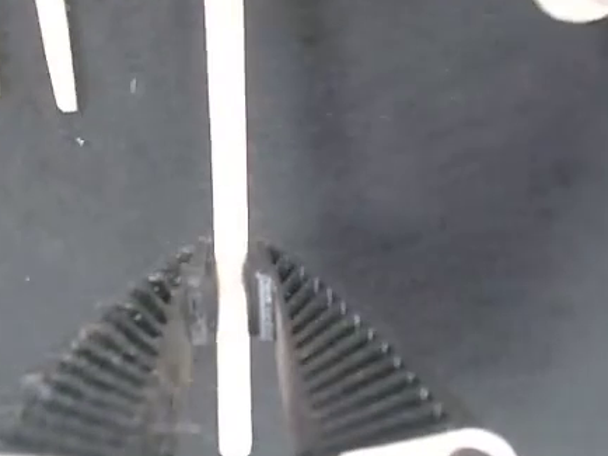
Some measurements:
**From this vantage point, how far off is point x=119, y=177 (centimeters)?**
Point x=119, y=177 sits about 17.8 centimeters away.

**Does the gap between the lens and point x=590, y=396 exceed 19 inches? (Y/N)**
N

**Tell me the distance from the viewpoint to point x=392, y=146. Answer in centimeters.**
That's 18.7 centimeters.

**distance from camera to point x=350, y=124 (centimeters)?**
That's 18.2 centimeters.

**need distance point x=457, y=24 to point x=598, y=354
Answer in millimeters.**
Around 135 millimeters.

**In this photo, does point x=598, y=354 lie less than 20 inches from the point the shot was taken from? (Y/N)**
Y

